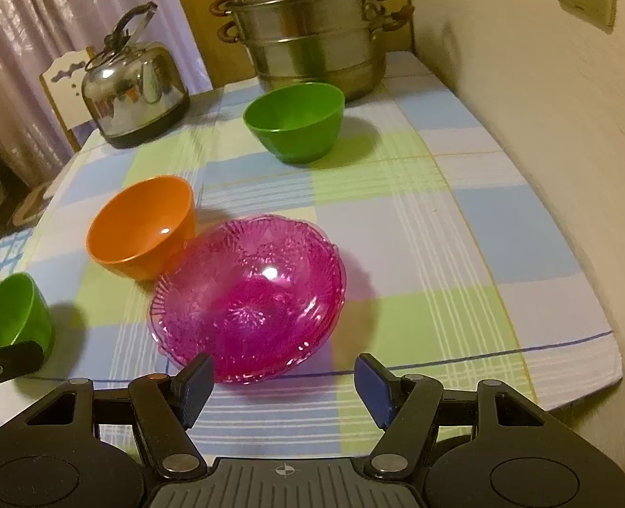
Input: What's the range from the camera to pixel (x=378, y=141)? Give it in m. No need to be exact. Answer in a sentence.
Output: In camera coordinates, pixel (x=378, y=141) has a depth of 0.51 m.
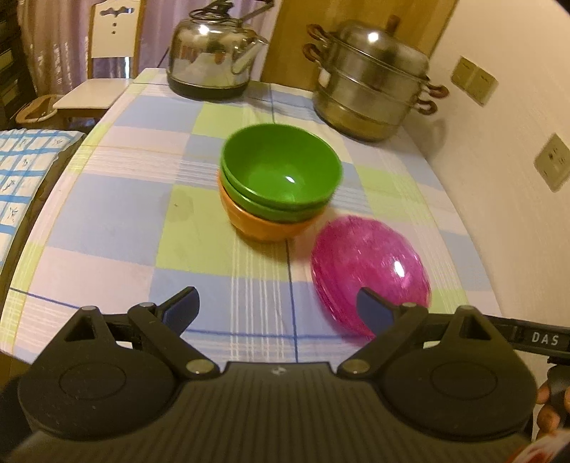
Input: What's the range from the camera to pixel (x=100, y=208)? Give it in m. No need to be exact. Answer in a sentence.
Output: In camera coordinates, pixel (x=100, y=208) has a depth of 0.32 m.
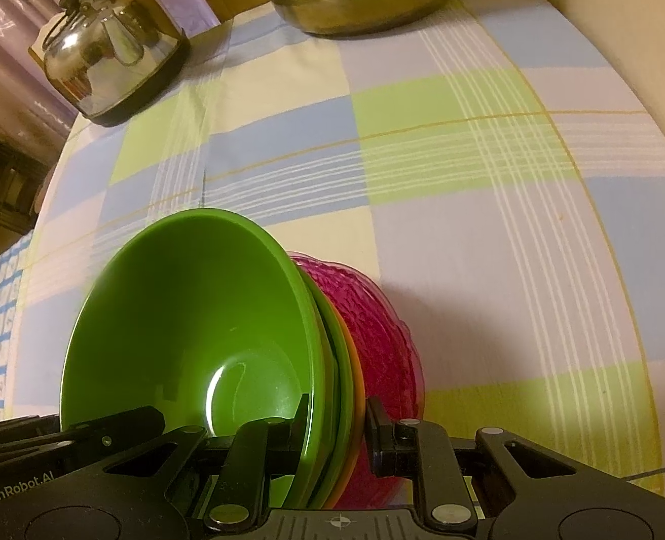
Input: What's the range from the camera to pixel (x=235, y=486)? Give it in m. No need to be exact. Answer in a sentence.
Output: In camera coordinates, pixel (x=235, y=486) has a depth of 0.06 m.
